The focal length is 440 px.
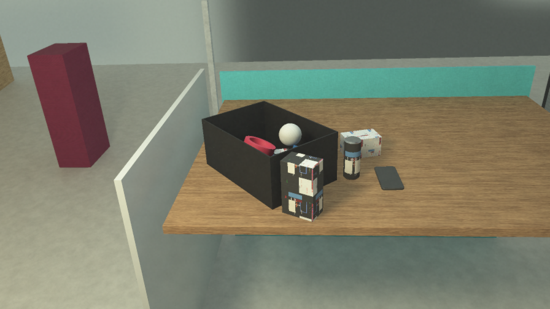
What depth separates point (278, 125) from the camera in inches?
62.05

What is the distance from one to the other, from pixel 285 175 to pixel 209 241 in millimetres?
1119

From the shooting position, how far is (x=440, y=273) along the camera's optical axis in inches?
85.61

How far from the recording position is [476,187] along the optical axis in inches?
52.83

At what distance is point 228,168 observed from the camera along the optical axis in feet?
4.686

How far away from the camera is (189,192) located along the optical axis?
1383 millimetres

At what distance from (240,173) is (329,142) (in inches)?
11.41

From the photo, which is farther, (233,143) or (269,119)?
(269,119)

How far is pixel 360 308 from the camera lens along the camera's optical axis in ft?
6.550

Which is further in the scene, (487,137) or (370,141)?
(487,137)

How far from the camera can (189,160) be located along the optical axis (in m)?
1.824

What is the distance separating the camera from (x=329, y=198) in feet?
4.323

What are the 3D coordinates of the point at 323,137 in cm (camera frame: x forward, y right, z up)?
(130.7, 14.3, 5.0)

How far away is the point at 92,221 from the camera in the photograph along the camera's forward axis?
2.693 metres

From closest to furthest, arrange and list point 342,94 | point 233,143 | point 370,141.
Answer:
point 233,143
point 370,141
point 342,94

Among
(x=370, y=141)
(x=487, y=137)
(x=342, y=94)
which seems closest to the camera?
(x=370, y=141)

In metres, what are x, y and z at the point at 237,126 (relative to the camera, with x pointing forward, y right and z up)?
(1.573, -0.132, 0.100)

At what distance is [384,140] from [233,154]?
2.049ft

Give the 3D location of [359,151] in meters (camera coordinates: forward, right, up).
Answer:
(1.371, 0.262, 0.009)

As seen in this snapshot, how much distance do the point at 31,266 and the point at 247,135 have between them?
60.82 inches

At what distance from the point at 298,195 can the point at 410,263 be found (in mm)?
1300

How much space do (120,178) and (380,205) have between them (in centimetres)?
72.7
